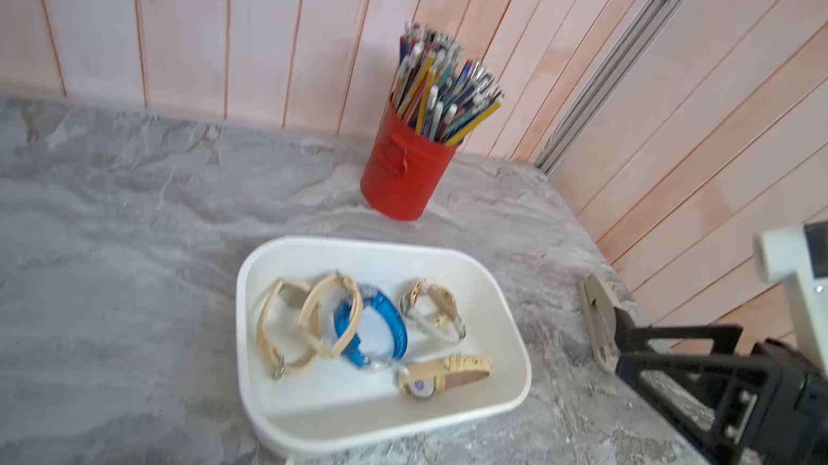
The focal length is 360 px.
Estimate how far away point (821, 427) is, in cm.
19.4
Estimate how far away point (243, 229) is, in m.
0.36
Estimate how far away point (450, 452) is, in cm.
32.8
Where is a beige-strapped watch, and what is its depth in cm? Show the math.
Location: (425, 377)
Edge pixels: (398, 386), (492, 364)
Apparent span = sqrt((492 - 398)^2 + (386 - 364)^2) = 97 px
Physical span ≈ 9.1 cm
Depth = focal length * physical span / apparent span = 360 * 9.1 / 97 = 33.8 cm
